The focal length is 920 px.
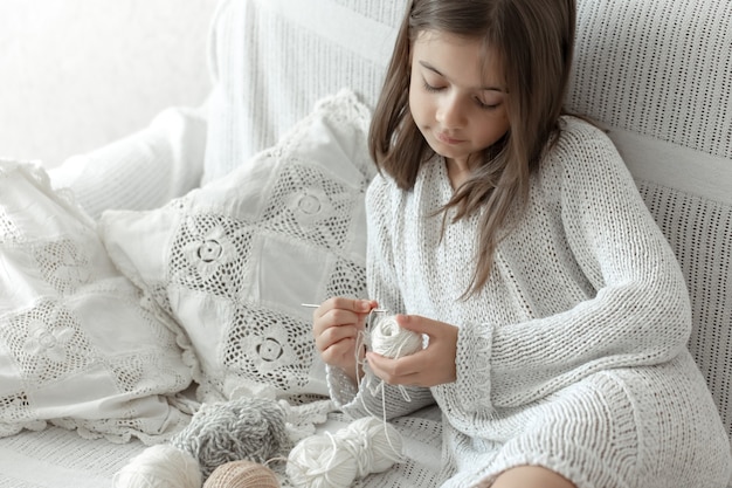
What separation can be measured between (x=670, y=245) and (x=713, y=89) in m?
0.23

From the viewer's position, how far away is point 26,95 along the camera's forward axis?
92.1 inches

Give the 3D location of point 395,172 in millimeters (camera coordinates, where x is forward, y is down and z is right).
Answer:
(1361, -106, 44)

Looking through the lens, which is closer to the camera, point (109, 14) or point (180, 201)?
point (180, 201)

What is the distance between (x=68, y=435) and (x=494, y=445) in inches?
24.4

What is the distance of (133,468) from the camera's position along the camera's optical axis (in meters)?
1.15

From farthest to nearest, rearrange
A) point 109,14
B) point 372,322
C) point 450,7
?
point 109,14, point 372,322, point 450,7

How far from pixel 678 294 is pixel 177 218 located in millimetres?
769

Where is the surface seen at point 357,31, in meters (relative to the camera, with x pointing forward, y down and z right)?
(1.56, -0.36, -0.01)

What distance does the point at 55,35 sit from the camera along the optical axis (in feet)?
7.48

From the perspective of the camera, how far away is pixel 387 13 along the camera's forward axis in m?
1.51

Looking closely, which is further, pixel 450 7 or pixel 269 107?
pixel 269 107

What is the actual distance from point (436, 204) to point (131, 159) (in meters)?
0.69

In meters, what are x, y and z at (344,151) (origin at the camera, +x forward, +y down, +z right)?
(1.56, -0.16, -0.04)

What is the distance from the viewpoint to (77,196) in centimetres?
164

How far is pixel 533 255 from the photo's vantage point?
49.8 inches

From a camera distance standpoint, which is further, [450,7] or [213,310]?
[213,310]

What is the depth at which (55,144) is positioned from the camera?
2.38 m

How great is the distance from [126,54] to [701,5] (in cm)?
146

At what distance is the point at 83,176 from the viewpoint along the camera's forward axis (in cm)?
168

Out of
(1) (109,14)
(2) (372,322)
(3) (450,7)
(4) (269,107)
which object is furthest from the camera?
(1) (109,14)

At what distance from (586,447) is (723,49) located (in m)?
0.61

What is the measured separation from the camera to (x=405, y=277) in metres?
1.37
